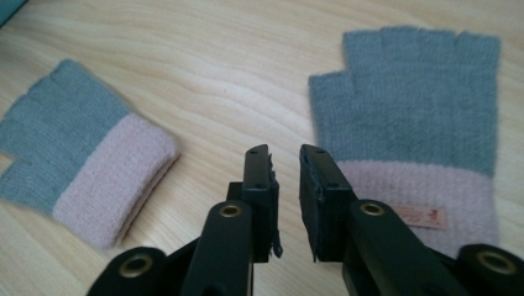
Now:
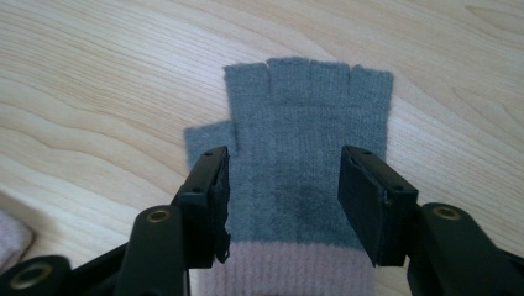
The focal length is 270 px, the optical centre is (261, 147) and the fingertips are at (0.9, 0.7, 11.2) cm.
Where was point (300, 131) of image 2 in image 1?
[413, 80]
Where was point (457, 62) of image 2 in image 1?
out of view
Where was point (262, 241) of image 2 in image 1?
[383, 160]
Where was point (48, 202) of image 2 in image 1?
[190, 131]
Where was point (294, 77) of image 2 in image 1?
[405, 40]
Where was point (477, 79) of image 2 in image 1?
out of view
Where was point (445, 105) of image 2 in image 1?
out of view
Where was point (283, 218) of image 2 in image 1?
[401, 144]
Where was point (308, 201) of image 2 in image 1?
[424, 132]
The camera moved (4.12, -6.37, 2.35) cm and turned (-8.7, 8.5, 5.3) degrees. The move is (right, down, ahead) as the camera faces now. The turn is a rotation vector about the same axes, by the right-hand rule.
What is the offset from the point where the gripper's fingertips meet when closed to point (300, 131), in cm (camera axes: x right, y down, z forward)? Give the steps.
Same point in image 1: (413, 80)
Lens distortion: small
Corrected for the turn = (413, 80) rotated by (8.7, -8.5, -5.3) degrees = (362, 29)
Shift in y = 29 - 131 = -102 px
Pixels from centre = 29 - 147 = -118 px
Depth = (focal length * move down - pixels from centre * move ahead) / shift = (270 * (-6.37) - (-118) * 2.35) / (-102) = (-1719.9 - (-277.3)) / (-102) = -1442.6 / (-102) = 14.1 cm
Right of the camera = (x - centre x) * depth / focal length = (300 - 261) * 14.1 / 270 = 2.0 cm
Down from the camera = (y - centre y) * depth / focal length = (131 - 147) * 14.1 / 270 = -0.8 cm
Offset = (right, down, depth) - fingertips = (2.0, -0.8, 14.1) - (0.9, 0.7, 11.2) = (1.1, -1.5, 2.9) cm
Between the fingers? no
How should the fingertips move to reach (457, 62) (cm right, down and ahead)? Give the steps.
Same point in image 1: out of view, so can't triangulate
Depth by eye ~ 15.7 cm
Right of the camera ~ 11.6 cm
Down from the camera ~ -5.0 cm
Offset = (right, down, depth) - fingertips = (11.6, -5.0, 15.7) - (0.9, 0.7, 11.2) = (10.7, -5.7, 4.5) cm
Between the fingers? no
